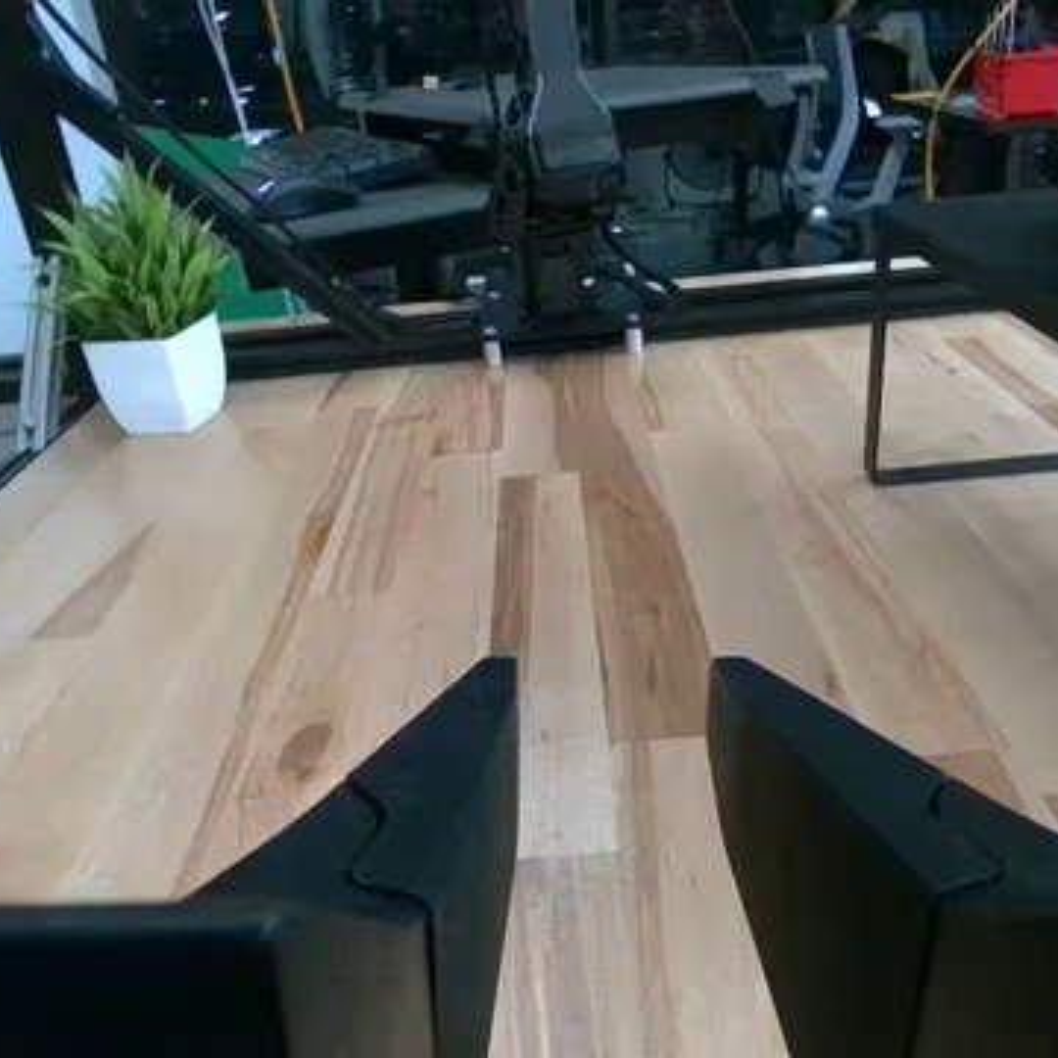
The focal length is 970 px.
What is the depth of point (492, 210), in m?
0.707
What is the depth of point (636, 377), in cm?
66.2
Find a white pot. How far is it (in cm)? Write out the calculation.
Pixel: (160, 371)
Endpoints: (101, 394), (224, 367)
Span in the image = √((224 − 101)² + (394 − 367)²) = 126 px
Actual span ≈ 8.1 cm
Depth = focal length × actual span ÷ span in the image = 970 × 8.1 ÷ 126 = 62.4 cm
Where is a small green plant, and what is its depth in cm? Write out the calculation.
Pixel: (142, 254)
Endpoints: (56, 305), (194, 221)
Span in the image = √((194 − 56)² + (305 − 221)²) = 162 px
Actual span ≈ 10.0 cm
Depth = focal length × actual span ÷ span in the image = 970 × 10.0 ÷ 162 = 59.9 cm
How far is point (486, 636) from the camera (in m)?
0.406
